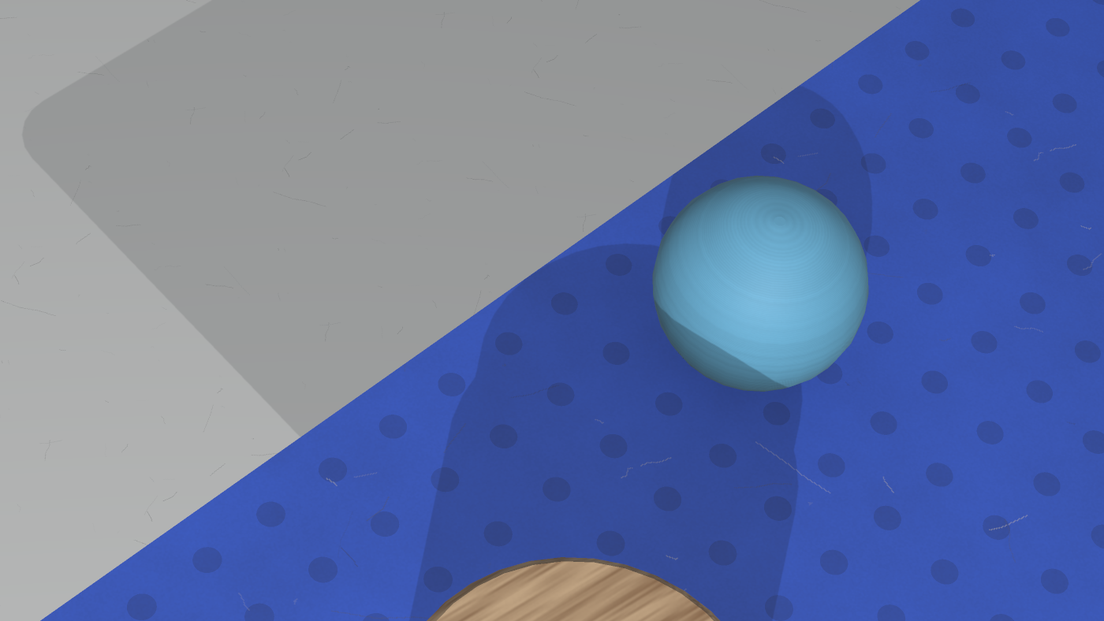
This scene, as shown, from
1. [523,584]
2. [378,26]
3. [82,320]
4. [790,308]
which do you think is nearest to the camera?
[523,584]

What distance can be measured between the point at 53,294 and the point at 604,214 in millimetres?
333

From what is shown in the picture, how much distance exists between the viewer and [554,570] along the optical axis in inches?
20.69

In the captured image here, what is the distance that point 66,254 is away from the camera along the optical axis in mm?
1514

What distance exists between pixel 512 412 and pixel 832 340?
0.087m

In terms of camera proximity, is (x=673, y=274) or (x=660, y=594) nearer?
(x=660, y=594)

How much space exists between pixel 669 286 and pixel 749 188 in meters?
0.033

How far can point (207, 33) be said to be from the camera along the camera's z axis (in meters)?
1.616

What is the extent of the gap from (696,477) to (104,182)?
36.46 inches

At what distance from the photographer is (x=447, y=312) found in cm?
152.0

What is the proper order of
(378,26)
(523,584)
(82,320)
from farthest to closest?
1. (378,26)
2. (82,320)
3. (523,584)

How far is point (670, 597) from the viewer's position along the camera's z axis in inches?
20.66

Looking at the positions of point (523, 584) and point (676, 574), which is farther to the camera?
point (676, 574)

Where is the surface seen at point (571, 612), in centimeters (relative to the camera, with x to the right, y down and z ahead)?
(0.4, 6.1, 52.1)

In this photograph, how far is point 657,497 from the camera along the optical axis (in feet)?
2.213

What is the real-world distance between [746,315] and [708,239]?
22 millimetres

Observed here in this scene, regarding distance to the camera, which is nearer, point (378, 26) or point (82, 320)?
point (82, 320)

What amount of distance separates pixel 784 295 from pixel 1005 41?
163 millimetres

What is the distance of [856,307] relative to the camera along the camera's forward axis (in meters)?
0.667

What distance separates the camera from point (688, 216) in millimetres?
670

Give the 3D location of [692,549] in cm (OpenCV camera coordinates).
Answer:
(3.6, 6.2, 66.7)

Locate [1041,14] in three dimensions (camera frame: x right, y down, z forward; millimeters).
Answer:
(148, -90, 782)

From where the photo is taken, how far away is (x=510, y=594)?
521 millimetres
